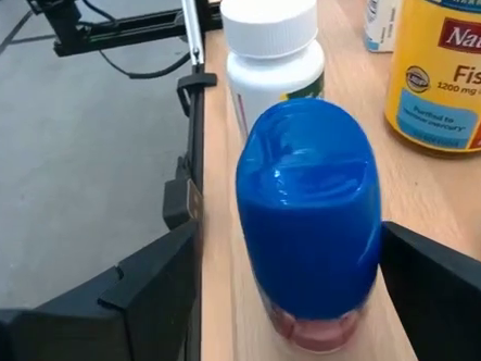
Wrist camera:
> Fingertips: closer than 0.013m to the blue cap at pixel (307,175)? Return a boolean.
False
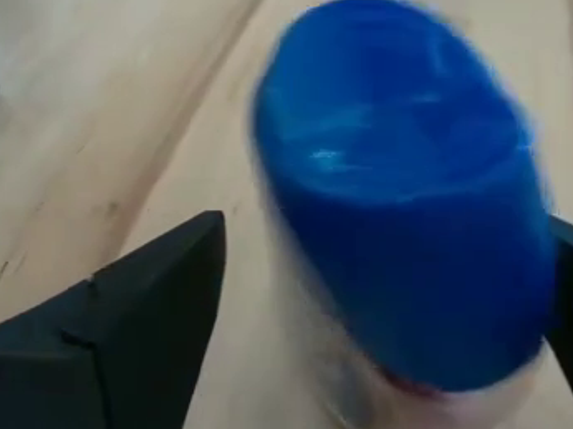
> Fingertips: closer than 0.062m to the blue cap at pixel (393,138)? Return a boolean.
True
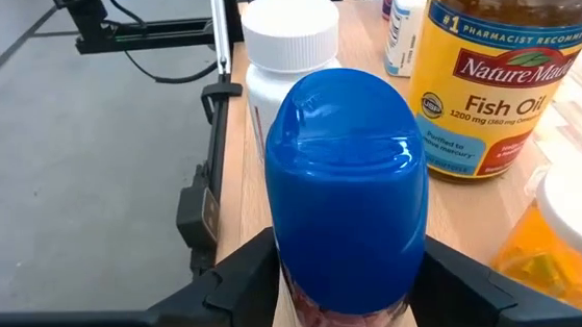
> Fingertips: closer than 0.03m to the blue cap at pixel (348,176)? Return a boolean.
False
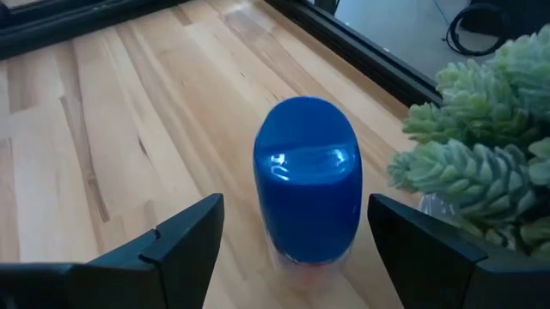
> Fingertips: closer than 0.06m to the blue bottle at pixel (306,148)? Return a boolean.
True
